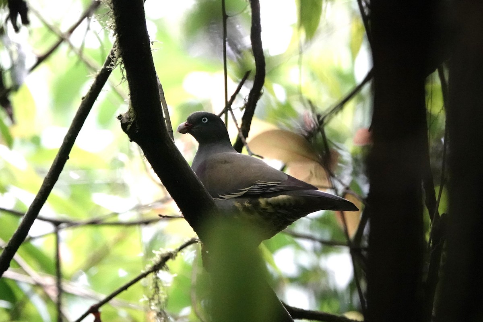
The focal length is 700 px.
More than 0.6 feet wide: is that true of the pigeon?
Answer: Nope.
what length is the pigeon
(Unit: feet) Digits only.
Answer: 1.1
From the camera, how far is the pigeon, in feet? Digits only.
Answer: 4.0
